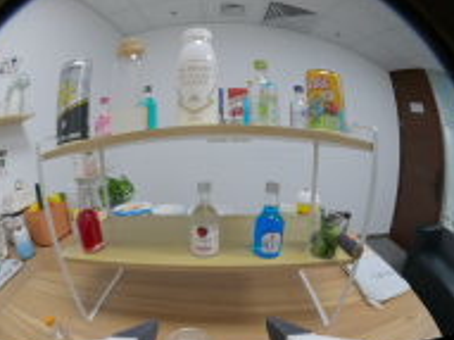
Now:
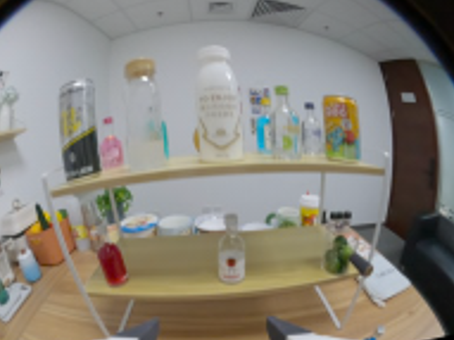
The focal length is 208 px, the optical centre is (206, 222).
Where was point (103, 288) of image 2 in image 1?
[78, 254]
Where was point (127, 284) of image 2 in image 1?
[101, 251]
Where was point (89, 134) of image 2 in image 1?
[81, 104]
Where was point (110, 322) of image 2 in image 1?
[88, 298]
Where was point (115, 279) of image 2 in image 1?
[90, 246]
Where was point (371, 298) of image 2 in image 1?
[366, 298]
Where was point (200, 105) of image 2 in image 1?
[178, 76]
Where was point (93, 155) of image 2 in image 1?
[83, 123]
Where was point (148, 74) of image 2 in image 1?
[137, 54]
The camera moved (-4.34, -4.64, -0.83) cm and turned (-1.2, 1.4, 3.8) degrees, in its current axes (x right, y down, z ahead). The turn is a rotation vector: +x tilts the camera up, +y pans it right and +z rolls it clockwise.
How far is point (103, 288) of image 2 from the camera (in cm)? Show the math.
In image 1: (78, 254)
Lens distortion: too large to triangulate
Depth ≈ 29.4 cm
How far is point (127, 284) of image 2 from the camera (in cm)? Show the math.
In image 1: (101, 251)
Lens distortion: too large to triangulate
Depth ≈ 30.7 cm
